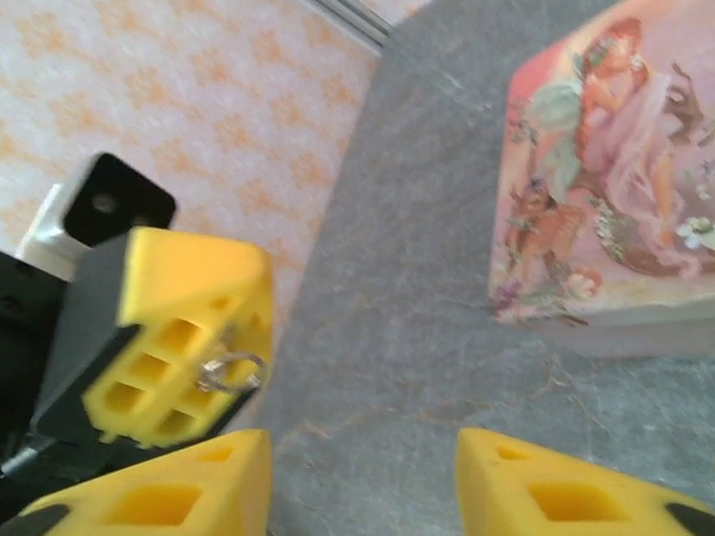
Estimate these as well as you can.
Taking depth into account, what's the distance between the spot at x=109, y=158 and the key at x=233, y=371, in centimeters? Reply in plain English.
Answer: Straight-line distance, the spot at x=109, y=158 to the key at x=233, y=371: 11.1 centimeters.
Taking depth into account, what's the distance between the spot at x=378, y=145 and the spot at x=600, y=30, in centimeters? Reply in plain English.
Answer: Straight-line distance, the spot at x=378, y=145 to the spot at x=600, y=30: 39.9 centimeters.
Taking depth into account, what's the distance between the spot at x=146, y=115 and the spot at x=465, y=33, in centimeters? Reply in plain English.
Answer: Straight-line distance, the spot at x=146, y=115 to the spot at x=465, y=33: 42.1 centimeters.
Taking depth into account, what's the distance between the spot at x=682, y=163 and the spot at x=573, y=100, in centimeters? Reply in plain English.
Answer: Straight-line distance, the spot at x=682, y=163 to the spot at x=573, y=100: 8.1 centimeters.
